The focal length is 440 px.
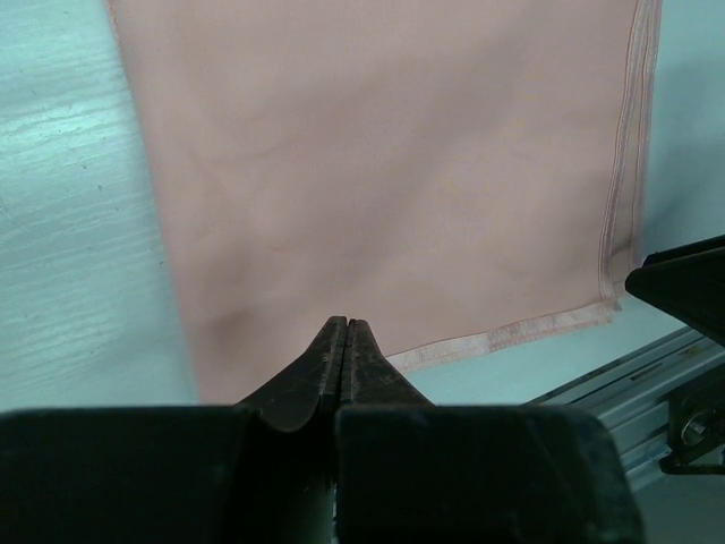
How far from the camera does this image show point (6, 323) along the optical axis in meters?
0.17

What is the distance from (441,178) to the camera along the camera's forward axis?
0.21m

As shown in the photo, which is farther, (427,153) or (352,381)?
(427,153)

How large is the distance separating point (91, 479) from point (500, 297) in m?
0.23

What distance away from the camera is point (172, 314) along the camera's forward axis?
0.607 feet

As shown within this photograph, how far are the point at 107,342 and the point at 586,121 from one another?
248 mm

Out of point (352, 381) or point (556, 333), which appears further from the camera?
point (556, 333)

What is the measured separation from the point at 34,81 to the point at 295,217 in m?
0.10

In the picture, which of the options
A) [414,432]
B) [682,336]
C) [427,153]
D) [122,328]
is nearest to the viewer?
[414,432]

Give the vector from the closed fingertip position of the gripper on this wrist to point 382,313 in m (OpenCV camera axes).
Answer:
(0.014, 0.001, 0.069)

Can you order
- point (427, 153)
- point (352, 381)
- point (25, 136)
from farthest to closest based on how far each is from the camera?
point (427, 153), point (25, 136), point (352, 381)

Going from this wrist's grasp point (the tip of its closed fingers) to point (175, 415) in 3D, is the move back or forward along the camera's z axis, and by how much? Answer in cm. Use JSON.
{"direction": "back", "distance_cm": 11.6}

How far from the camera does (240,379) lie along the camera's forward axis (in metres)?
0.20

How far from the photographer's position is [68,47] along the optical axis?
147 mm

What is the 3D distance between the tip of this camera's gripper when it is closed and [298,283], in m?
0.06

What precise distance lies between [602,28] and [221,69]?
0.595ft

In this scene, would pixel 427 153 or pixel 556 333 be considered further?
pixel 556 333

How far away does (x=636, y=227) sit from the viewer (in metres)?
0.26

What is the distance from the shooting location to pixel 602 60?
0.718 ft

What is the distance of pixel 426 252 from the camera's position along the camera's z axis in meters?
0.22

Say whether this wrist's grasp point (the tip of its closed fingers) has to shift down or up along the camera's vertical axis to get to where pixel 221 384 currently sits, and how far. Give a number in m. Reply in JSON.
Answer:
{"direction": "down", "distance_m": 0.032}

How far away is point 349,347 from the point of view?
0.371 ft

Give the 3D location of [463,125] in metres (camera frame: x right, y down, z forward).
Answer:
(0.045, -0.071, 0.204)

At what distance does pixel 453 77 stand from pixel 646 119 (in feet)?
0.40

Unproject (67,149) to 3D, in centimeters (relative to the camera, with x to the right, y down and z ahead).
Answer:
(-10.6, -4.6, 15.6)

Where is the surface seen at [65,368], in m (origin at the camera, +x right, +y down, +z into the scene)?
(-0.121, 0.036, 0.177)

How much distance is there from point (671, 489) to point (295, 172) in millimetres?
393
